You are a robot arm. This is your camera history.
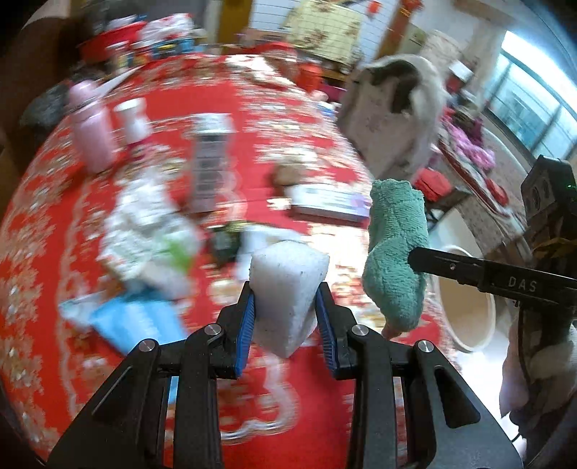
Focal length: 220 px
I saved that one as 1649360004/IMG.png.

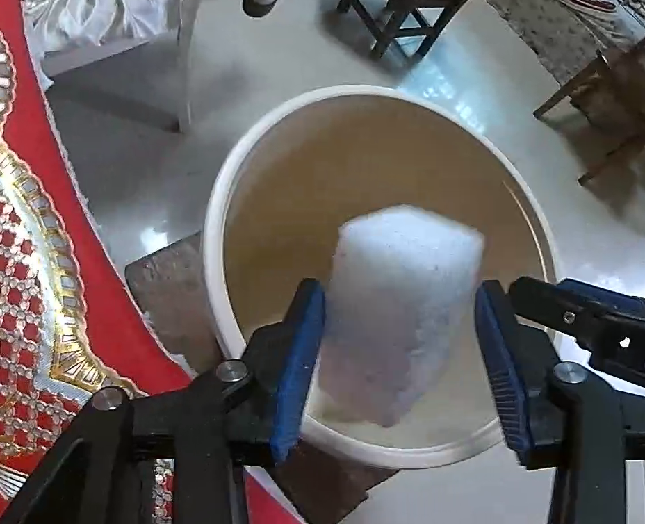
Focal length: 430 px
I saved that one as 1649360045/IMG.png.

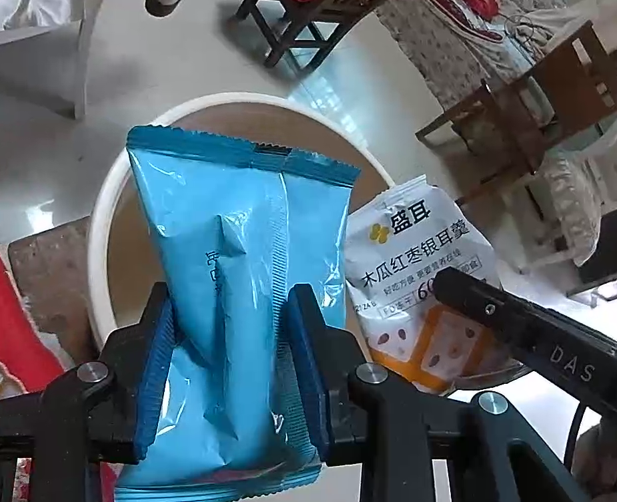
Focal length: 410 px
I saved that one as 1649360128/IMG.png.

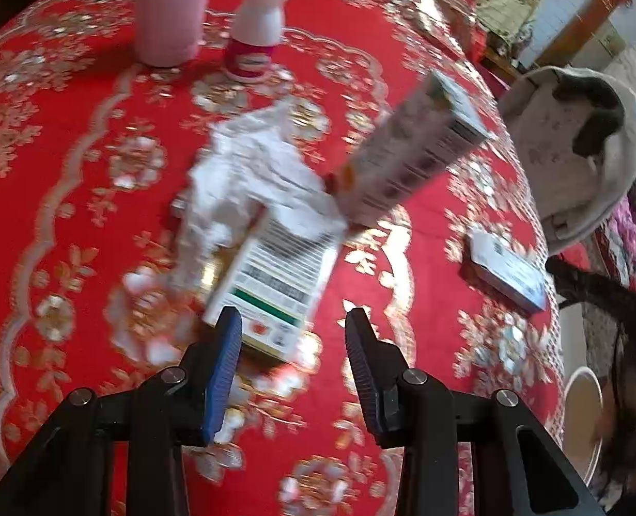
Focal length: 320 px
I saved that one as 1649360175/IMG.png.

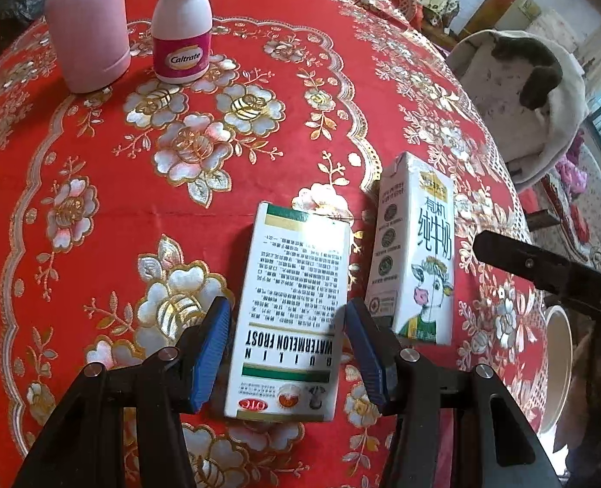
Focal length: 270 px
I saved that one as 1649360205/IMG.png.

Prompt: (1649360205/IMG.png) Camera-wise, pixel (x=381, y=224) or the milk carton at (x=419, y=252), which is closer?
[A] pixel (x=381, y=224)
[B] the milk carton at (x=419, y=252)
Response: B

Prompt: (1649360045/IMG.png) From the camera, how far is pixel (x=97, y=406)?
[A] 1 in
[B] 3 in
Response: B

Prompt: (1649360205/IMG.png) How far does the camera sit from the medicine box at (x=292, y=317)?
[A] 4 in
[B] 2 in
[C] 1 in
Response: A

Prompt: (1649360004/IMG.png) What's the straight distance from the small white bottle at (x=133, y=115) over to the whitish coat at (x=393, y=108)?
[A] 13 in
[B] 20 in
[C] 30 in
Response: C

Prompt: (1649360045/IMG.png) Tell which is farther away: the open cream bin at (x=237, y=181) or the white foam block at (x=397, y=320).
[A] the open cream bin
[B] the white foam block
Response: A

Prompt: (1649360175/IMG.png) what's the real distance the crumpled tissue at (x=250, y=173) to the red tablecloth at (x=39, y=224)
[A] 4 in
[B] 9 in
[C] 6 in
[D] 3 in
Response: C

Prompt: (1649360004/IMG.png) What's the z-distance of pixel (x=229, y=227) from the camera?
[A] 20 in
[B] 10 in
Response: B

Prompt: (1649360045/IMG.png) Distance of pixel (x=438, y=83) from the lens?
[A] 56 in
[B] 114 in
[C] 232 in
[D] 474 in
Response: A

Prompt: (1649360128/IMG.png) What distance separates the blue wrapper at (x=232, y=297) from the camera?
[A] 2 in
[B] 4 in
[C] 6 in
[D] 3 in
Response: B

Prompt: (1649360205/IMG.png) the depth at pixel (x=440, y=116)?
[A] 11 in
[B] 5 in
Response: A

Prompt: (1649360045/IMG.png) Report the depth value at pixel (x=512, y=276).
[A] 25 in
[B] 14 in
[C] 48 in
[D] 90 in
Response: B

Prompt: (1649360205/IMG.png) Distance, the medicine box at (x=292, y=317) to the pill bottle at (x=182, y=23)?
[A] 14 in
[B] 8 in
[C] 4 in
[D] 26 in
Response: B

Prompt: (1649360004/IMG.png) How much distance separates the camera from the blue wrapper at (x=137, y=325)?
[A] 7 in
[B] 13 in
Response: A

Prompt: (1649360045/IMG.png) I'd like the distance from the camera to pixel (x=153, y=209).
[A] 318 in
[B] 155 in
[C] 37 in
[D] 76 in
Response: C

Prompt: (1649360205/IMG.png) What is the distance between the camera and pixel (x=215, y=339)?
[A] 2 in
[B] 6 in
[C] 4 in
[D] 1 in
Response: C

